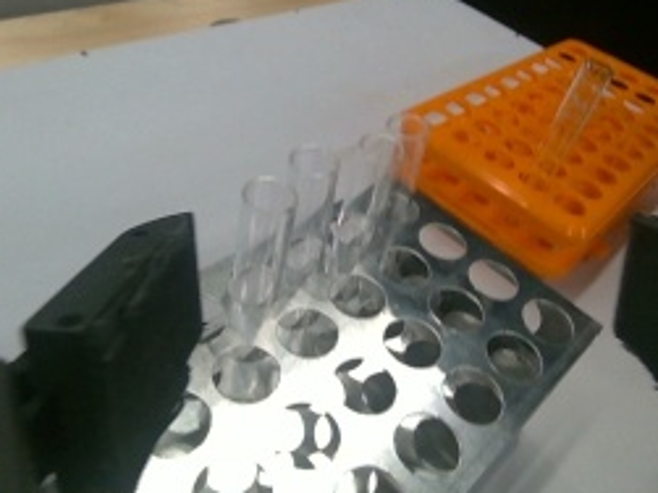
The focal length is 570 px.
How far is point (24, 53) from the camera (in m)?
0.409
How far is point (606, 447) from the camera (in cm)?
24.9
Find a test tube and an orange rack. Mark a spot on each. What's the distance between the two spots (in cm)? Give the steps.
Test tube: at (268, 203), depth ≈ 15.5 cm
Orange rack: at (546, 218), depth ≈ 28.4 cm
Gap across the image ≈ 12.1 cm
Depth gap = 28.4 − 15.5 = 12.9 cm
Straight-line distance = √(gap across the image² + depth gap²) = √(12.1² + 12.9²) = 17.7 cm
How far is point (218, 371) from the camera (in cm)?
15.5
